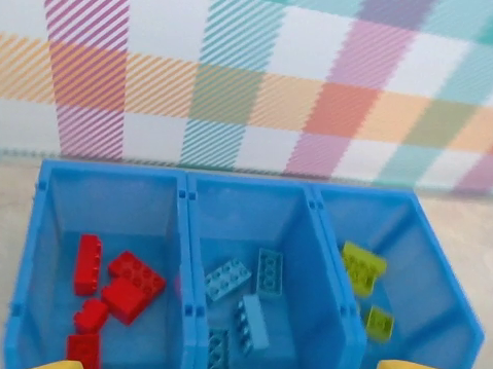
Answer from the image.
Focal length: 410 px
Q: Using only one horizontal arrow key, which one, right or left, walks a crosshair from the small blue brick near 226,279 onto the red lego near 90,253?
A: left
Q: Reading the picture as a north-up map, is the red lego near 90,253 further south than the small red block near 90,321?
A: no
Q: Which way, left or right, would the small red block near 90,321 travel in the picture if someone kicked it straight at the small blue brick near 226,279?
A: right
